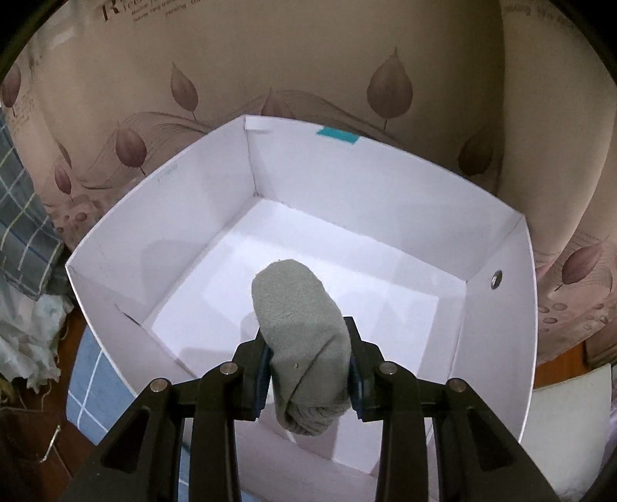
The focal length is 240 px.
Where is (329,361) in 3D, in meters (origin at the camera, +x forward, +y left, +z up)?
(0.087, -0.009, -0.039)

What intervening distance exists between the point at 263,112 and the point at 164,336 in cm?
30.8

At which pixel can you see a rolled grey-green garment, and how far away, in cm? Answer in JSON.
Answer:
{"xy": [301, 340], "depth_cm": 9.2}

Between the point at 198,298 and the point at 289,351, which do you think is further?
the point at 198,298

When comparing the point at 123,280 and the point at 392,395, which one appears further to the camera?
the point at 123,280

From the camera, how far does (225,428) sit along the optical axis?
5.3cm

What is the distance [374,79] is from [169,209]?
254mm

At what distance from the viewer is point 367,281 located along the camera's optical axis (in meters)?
0.23

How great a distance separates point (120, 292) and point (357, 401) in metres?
0.21

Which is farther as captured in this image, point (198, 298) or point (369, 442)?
point (198, 298)

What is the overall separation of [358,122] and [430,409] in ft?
1.00

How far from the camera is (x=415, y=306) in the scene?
216 millimetres

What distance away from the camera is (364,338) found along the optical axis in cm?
20.0

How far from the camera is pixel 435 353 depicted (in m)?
0.19

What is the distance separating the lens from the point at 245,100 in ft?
0.88

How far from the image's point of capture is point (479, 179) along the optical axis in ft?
0.93

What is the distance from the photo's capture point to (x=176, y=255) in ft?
0.72

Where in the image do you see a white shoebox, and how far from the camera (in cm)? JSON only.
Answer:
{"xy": [216, 216], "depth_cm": 25.4}

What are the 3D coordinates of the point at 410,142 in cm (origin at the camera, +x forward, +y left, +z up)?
(26.5, -13.6, 15.9)
